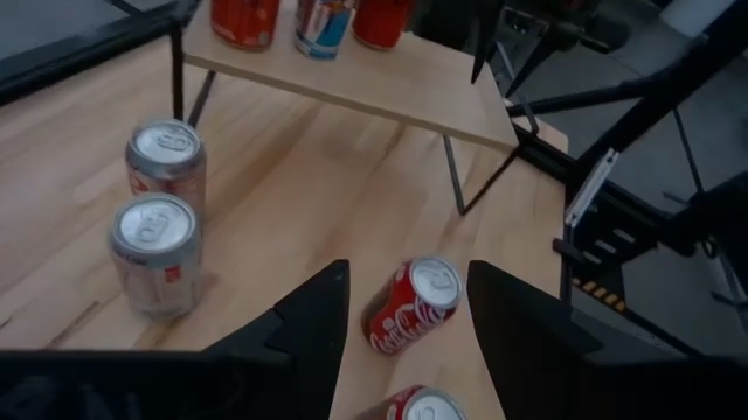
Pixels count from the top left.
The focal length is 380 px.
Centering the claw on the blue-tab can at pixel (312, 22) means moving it 79 millimetres to the left and 110 millimetres up.
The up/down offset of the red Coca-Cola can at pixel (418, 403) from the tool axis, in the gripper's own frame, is 167 millimetres down.
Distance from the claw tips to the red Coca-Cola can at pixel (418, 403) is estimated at 203 millimetres.
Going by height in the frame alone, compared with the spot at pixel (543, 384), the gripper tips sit higher.
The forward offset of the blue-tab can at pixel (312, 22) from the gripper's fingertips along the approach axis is 349 millimetres.
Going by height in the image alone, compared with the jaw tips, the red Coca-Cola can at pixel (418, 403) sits lower.
